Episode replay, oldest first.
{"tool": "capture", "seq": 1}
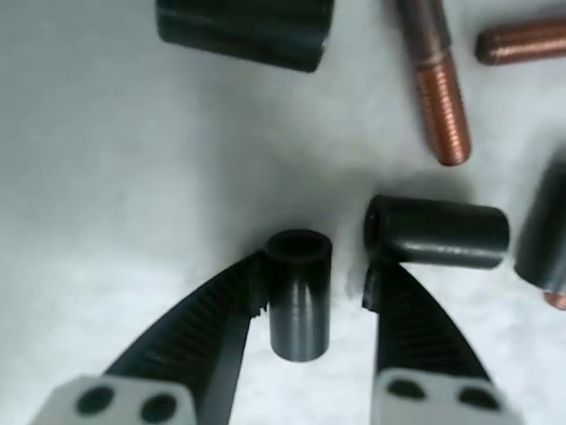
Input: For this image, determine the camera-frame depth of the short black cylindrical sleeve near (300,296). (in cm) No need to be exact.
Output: Depth: 10 cm.
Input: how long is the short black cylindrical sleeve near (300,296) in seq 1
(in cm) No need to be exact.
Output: 4 cm or so.
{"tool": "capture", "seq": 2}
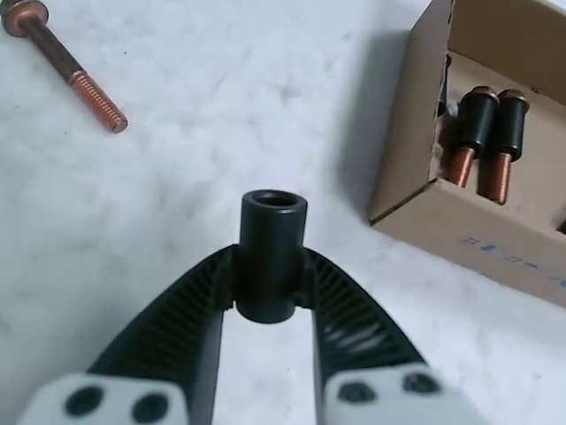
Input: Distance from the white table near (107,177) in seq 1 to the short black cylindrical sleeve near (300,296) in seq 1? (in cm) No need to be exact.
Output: About 6 cm.
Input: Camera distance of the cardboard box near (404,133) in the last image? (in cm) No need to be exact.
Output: That's 20 cm.
